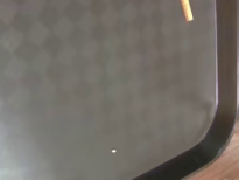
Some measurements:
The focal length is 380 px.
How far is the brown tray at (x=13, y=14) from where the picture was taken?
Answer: 21.1 centimetres
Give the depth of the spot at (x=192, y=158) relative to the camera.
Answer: 33.4 centimetres
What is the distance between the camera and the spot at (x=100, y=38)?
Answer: 25.2 centimetres
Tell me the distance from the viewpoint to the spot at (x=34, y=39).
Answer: 22.3 centimetres
